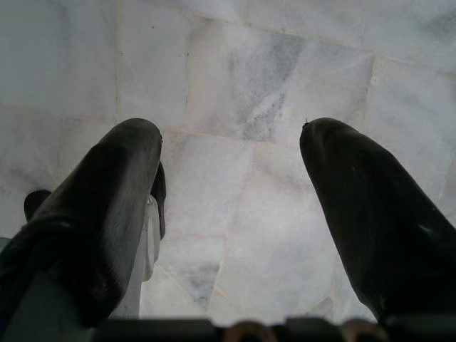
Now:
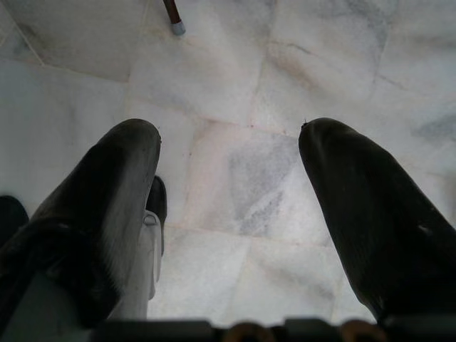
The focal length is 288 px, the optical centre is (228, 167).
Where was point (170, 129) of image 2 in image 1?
[165, 28]
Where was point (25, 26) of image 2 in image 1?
out of view
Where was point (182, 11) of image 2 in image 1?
out of view
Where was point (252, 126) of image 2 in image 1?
[250, 24]
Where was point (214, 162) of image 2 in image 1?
[212, 62]
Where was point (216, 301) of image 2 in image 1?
[222, 209]
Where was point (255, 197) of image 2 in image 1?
[257, 99]
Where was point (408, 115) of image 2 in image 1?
[414, 11]
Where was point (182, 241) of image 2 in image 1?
[184, 146]
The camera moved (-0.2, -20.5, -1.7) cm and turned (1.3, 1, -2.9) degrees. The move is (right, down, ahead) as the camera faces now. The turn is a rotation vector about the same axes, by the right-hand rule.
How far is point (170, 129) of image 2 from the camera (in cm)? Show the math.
Same point in image 1: (165, 28)
Lens distortion: small
With the camera's turn undone = (165, 28) rotated by (-1.3, -1, 2.9) degrees = (167, 32)
Shift in y = 32 - 129 = -97 px
Pixels from centre = 32 - 167 = -135 px
Depth = (focal length * move down - pixels from centre * move ahead) / shift = (288 * (-20.5) - (-135) * (-1.7)) / (-97) = (-5904 - 229.5) / (-97) = -6133.5 / (-97) = 63.2 cm
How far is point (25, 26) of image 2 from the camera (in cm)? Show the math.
Same point in image 1: out of view, so can't triangulate
Depth ≈ 56.9 cm
